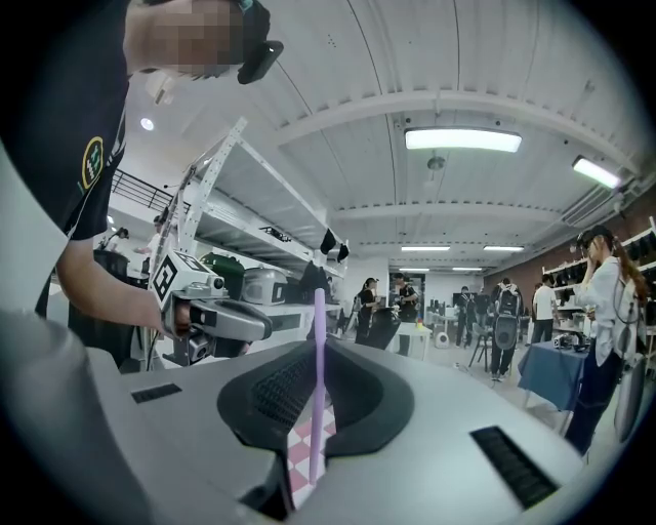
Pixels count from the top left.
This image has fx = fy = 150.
From where the picture was taken, the spot at (211, 220) is about 0.62 meters away.
In this image, the depth of the spot at (342, 193) is roughly 2.65 meters.
The distance from the spot at (458, 326) to the spot at (312, 219) is 4.45 meters.
The spot at (379, 121) appears at a camera distance of 1.26 meters.
Of the spot at (281, 333) and the spot at (458, 326), the one sitting further away is the spot at (458, 326).
Measured point to point, the spot at (281, 333) and the spot at (379, 121) are 2.72 meters apart.
The range from the camera to the spot at (312, 219) is 1.50 meters.
The camera's distance to the spot at (434, 196) comes out to 2.24 meters.
